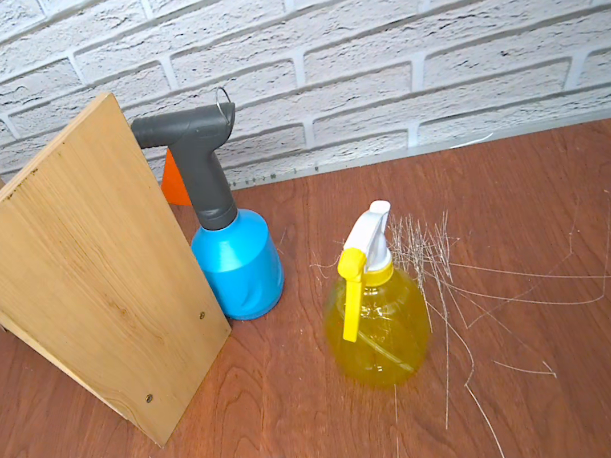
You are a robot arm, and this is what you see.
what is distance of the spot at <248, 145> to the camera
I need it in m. ~0.630 metres
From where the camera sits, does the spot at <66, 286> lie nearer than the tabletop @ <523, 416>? yes
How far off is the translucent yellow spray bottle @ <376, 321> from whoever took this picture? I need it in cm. ~34.7 centimetres
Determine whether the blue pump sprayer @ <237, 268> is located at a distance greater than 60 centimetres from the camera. no
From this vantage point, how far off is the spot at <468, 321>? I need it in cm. ~44.6 centimetres
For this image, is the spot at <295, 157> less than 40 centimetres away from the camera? no
